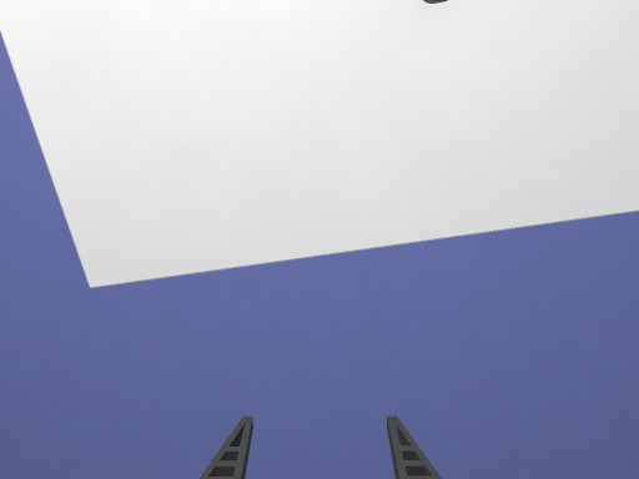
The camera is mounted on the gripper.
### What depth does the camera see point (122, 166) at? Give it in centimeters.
around 41.2 centimeters

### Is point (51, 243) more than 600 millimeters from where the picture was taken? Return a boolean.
true

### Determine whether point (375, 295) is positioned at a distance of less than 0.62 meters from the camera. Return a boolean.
false

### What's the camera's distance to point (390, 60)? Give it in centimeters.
around 38.3 centimeters

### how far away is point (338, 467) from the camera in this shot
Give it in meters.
around 1.541 meters

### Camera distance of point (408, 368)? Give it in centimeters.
around 141.6 centimeters

